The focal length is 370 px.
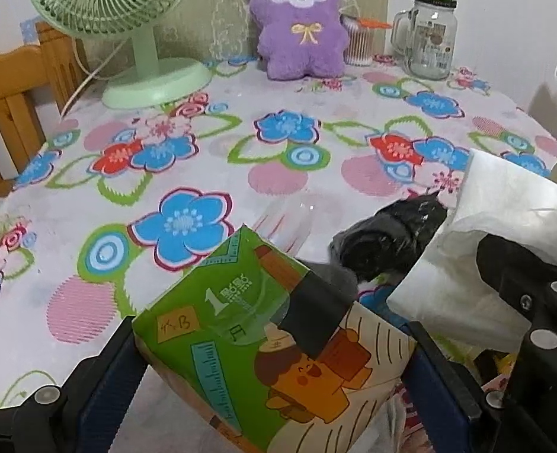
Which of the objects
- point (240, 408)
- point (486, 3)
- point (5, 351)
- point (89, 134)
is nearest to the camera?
point (240, 408)

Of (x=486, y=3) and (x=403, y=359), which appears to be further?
(x=486, y=3)

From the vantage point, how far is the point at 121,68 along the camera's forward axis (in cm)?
57.9

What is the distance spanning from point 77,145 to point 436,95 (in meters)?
0.498

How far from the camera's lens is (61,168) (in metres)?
0.357

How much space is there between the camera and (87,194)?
0.318m

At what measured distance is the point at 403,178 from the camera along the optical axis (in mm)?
325

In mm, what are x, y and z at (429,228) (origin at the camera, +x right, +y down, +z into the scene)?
(108, 2, 245)

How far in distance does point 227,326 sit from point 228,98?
0.421 m

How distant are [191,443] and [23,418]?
0.415ft

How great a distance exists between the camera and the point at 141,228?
0.925 ft

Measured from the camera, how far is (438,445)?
0.243ft

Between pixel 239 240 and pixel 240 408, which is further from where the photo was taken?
pixel 239 240

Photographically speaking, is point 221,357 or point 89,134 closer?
point 221,357

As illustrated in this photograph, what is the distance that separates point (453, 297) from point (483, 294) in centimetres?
1.2

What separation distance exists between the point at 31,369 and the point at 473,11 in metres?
0.868

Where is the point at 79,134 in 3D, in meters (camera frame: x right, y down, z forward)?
(-0.259, -0.119, 0.414)

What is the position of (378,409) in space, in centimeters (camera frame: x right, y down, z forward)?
(2.8, 5.1, 9.0)

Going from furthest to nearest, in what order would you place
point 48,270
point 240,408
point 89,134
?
point 89,134, point 48,270, point 240,408

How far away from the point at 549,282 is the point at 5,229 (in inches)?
15.61

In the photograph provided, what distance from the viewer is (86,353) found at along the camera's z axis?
199mm

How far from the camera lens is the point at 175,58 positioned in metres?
0.555

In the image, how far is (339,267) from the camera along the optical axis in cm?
20.9
